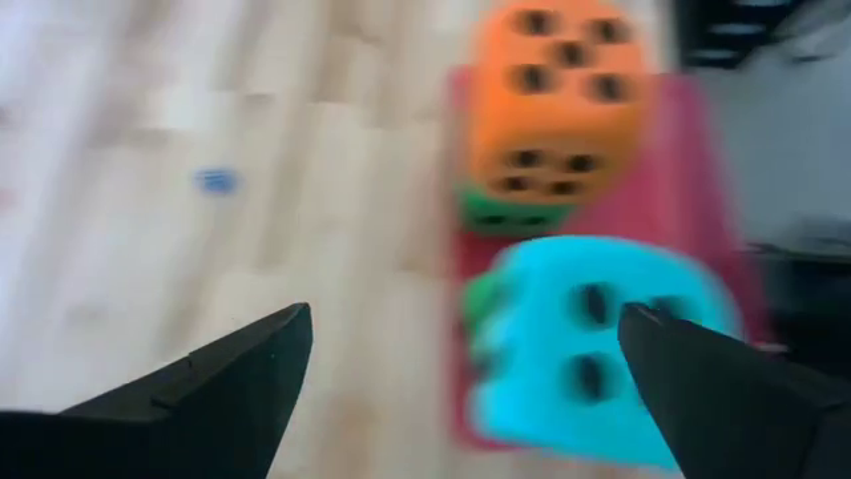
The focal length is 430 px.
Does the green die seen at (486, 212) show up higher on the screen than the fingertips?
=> Yes.
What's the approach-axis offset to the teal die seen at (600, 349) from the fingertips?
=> 3.0 cm.
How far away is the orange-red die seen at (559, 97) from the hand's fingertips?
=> 11.9 cm.
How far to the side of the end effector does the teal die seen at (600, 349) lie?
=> 4.9 cm to the right.
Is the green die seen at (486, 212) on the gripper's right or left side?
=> Right.
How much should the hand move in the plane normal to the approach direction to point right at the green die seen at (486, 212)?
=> 2.6 cm to the right, 2.2 cm down.
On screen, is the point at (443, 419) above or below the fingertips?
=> Below.
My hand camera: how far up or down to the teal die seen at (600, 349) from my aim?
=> 2.9 cm down.
